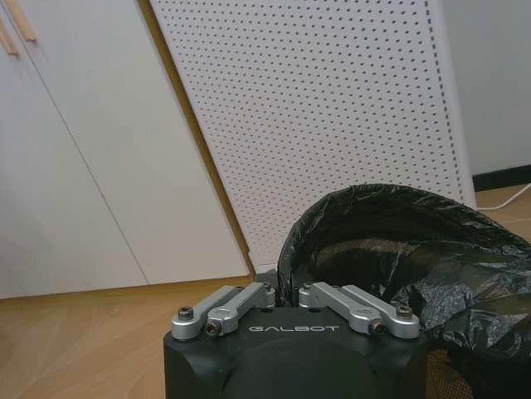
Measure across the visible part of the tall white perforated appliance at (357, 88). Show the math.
Actual size ≈ 54.2 cm
Endpoints: (205, 135), (450, 61)
Size in pixels = √((450 − 205)² + (135 − 61)²) = 256 px
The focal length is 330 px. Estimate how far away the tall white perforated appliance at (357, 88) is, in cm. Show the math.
Distance from the camera = focal length × actual size ÷ size in pixels = 330 × 54.2 ÷ 256 = 69.9 cm
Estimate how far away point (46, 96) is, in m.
0.94
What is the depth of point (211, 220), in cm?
90.6
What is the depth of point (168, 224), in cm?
97.4
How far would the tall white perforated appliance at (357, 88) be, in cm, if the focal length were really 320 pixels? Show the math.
Distance from the camera = focal length × actual size ÷ size in pixels = 320 × 54.2 ÷ 256 = 67.8 cm
